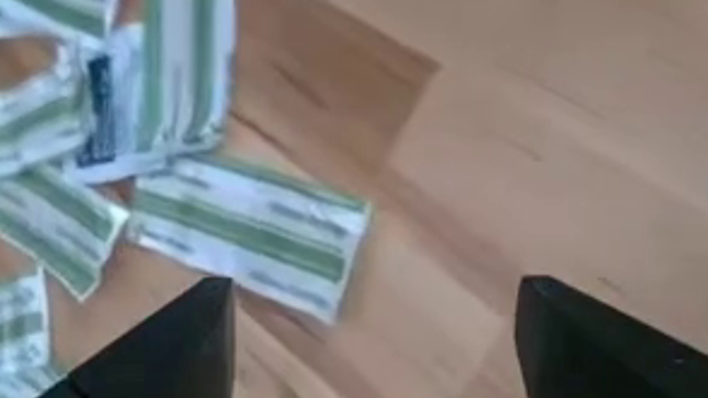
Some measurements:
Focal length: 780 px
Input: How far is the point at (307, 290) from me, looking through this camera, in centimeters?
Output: approximately 21.4 cm
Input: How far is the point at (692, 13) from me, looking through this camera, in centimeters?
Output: approximately 17.2 cm
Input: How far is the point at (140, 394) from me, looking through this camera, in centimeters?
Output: approximately 7.0 cm
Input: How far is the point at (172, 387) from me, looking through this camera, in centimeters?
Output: approximately 7.3 cm
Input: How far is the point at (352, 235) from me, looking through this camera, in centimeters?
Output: approximately 20.8 cm
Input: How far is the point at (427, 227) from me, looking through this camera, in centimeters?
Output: approximately 20.0 cm
